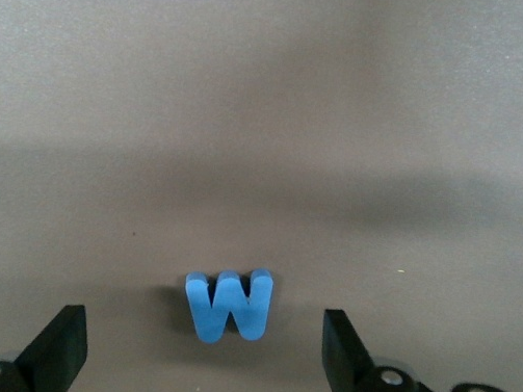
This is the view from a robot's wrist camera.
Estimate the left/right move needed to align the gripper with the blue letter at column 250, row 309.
For the blue letter at column 250, row 309: 19 mm to the right.
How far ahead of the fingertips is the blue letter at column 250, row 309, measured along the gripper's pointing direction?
15 mm ahead.
